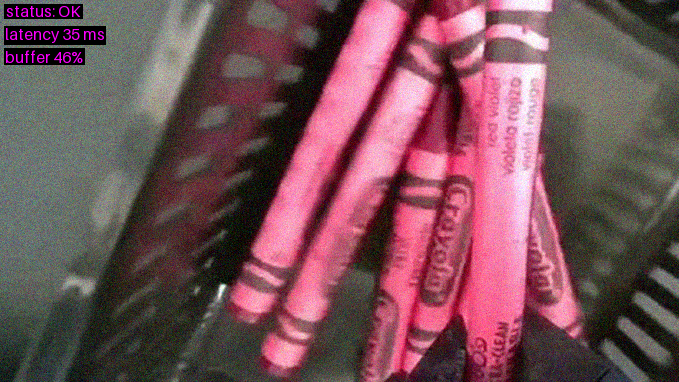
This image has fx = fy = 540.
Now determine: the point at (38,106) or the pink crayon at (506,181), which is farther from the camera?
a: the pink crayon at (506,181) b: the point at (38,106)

b: the point at (38,106)

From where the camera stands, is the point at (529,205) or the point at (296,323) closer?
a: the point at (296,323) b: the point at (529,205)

b: the point at (529,205)

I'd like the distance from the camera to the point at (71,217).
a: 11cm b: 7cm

a: 11cm

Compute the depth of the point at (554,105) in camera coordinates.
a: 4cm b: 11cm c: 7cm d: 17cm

b: 11cm

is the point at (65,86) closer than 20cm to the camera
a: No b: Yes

b: Yes

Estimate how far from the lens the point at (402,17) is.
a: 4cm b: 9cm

b: 9cm

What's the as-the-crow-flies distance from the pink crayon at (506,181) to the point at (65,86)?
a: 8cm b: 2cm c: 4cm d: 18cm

a: 8cm

